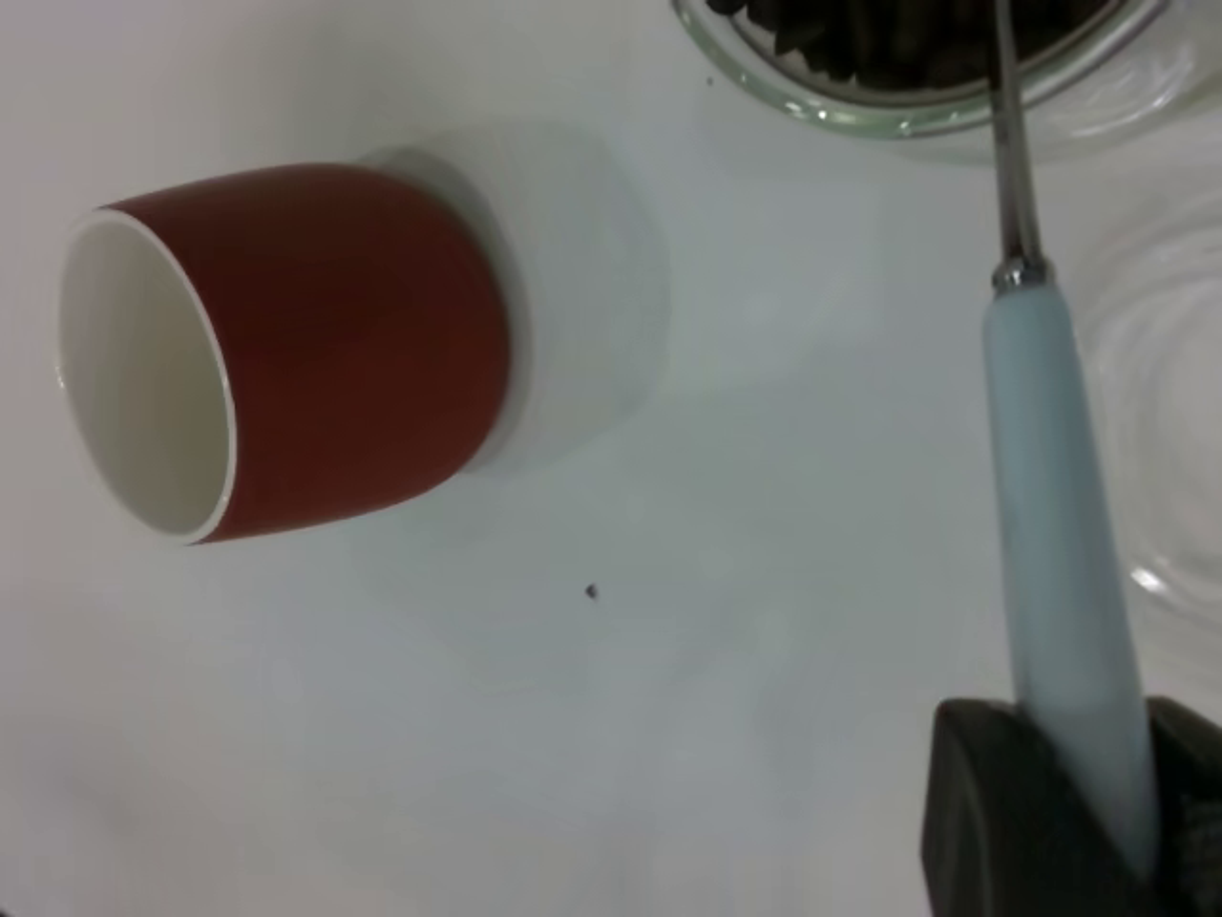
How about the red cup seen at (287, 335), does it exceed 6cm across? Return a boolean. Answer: true
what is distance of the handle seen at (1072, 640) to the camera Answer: The handle seen at (1072, 640) has a depth from the camera of 11.6cm.
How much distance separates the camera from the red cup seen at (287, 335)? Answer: The camera is separated from the red cup seen at (287, 335) by 26.0cm.
